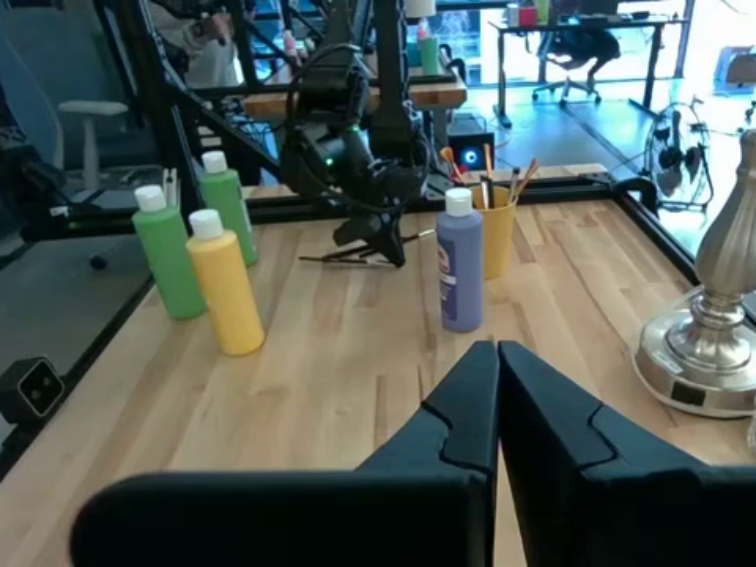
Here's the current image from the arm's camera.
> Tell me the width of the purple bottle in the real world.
4.6 centimetres
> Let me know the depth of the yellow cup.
63.9 centimetres
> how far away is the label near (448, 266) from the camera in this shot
55.6 centimetres
